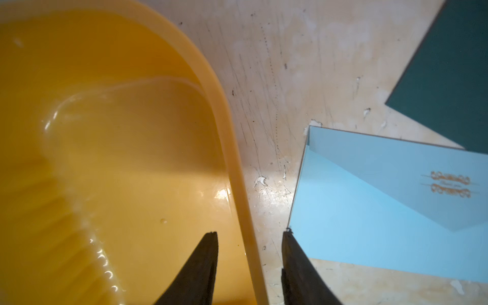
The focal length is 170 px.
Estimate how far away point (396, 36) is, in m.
0.115
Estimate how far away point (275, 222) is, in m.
0.149
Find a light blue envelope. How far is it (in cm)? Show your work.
Position in the image: (390, 208)
Edges: (386, 268), (404, 141)
Apparent span = sqrt((404 - 386)^2 + (268 - 141)^2) = 128 px
Actual span: about 11.3 cm
Distance from the camera = focal length * actual span / apparent span = 170 * 11.3 / 128 = 15.0 cm
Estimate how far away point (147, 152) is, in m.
0.136
